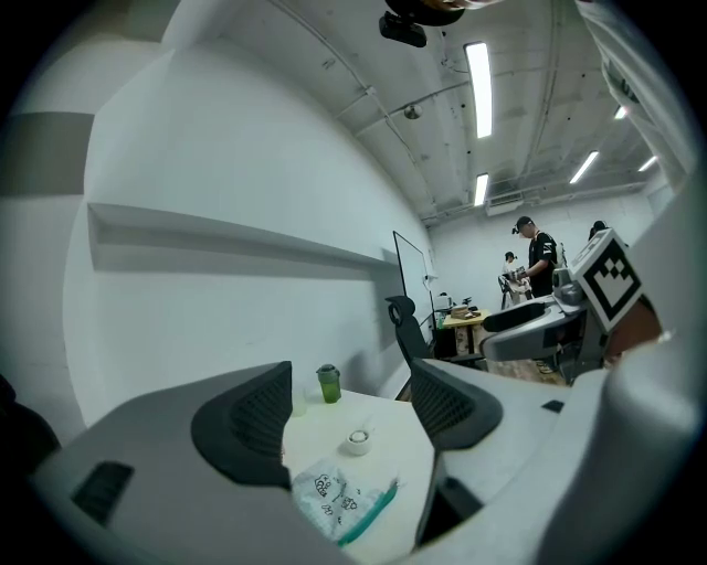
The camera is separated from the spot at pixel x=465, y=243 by 409.2 centimetres.
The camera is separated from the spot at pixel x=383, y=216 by 173.5 centimetres.
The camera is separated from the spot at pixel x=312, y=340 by 84.8 centimetres.
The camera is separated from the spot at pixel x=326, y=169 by 99.7 centimetres.
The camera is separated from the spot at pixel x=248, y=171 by 53.0 centimetres.
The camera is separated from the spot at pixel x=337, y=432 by 41.1 centimetres.
